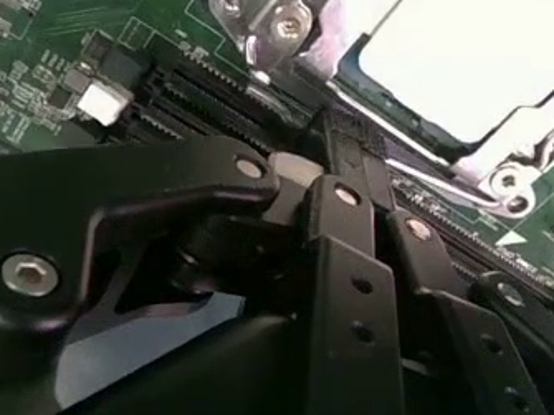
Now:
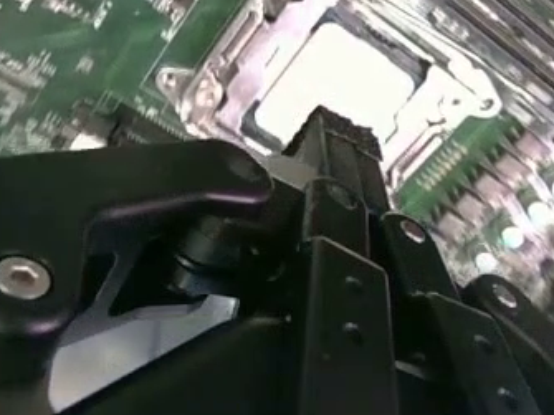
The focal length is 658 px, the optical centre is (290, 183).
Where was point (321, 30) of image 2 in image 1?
out of view
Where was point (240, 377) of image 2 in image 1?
on the gripper
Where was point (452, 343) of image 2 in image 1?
on the gripper
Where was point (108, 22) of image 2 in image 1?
out of view
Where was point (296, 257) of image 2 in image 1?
on the gripper
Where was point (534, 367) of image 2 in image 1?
on the gripper
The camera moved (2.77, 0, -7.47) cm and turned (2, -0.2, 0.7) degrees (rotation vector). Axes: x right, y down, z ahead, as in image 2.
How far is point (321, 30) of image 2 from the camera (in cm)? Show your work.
Match in image 1: out of view, so can't triangulate
Depth by eye ≈ 20.8 cm
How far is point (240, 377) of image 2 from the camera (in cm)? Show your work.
Match in image 1: it moves with the camera, so can't triangulate
Depth by eye ≈ 7.9 cm
